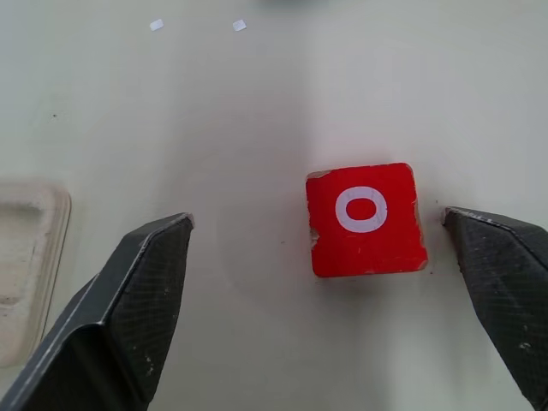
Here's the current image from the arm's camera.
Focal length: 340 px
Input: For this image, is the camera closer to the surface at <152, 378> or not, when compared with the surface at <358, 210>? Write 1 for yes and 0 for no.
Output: 1
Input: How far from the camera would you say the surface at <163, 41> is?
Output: roughly 13.5 cm
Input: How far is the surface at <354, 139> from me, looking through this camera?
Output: roughly 11.5 cm
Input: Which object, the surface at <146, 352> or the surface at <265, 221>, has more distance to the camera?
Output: the surface at <265, 221>
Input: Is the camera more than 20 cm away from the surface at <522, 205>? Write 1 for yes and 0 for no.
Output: 0
